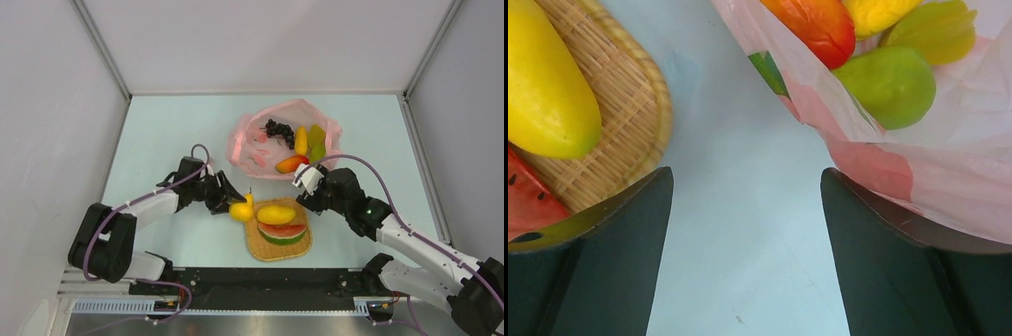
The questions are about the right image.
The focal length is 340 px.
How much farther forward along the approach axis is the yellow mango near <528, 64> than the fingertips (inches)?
1.8 in or so.

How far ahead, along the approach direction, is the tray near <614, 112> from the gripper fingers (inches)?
Approx. 2.7 in.

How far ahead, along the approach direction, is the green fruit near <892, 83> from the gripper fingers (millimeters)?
115 mm more.

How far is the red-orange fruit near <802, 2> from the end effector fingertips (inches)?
About 6.1 in.

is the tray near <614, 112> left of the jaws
Yes.

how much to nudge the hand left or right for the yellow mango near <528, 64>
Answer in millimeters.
102 mm left, approximately.

